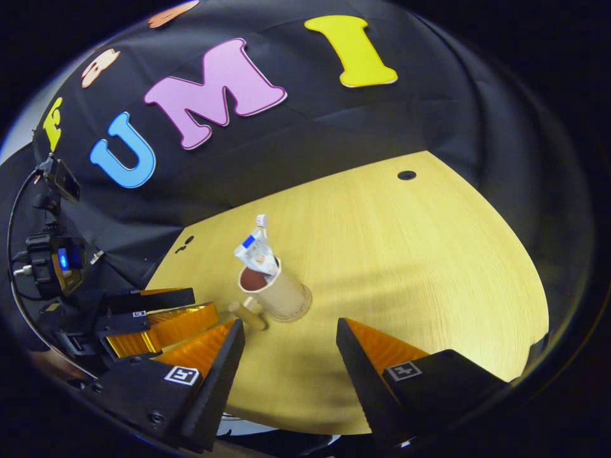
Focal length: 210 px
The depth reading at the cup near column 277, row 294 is 286 millimeters.
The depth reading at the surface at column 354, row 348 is 104 millimeters.
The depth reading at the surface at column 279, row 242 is 516 millimeters.
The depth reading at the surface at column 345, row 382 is 201 millimeters.
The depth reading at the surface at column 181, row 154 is 543 millimeters.
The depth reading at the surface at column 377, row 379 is 68 millimeters.
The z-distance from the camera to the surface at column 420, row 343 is 205 millimeters.
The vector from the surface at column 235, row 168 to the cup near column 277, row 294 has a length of 513 millimeters.
